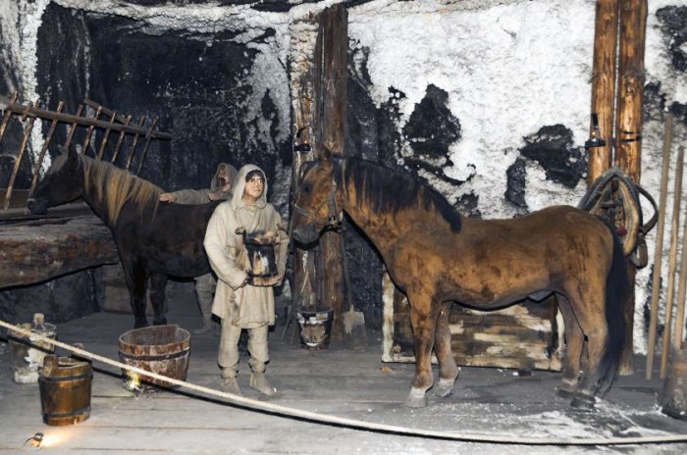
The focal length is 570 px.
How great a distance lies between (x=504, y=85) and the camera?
20.2 feet

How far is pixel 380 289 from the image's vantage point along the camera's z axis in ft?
23.3

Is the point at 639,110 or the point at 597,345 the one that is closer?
the point at 597,345

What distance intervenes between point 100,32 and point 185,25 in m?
1.25

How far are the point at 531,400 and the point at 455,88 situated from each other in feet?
11.3

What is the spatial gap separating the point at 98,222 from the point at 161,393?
9.24 ft

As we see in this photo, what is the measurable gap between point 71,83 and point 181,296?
3.29m

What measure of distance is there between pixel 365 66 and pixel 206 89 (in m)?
2.37

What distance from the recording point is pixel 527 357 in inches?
204

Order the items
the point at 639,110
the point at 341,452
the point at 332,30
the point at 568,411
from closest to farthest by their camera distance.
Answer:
the point at 341,452 → the point at 568,411 → the point at 639,110 → the point at 332,30

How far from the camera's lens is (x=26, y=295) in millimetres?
6734

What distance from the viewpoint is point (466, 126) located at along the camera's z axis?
6383mm

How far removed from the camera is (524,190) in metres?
6.23

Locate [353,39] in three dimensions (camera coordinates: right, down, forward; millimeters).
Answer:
(122, -2227, 6781)

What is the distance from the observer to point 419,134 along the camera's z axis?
6633 mm

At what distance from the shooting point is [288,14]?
6.93m

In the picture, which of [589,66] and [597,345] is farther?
[589,66]

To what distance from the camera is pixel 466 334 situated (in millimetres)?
5297

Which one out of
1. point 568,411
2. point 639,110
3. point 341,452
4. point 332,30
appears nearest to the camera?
point 341,452

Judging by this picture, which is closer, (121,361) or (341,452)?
(341,452)

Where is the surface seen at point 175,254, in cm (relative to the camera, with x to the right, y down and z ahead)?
(-176, 28, 599)

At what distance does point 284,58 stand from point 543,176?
3.51 meters

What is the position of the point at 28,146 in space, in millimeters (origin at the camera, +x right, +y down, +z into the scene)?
(-3598, -926, 6547)
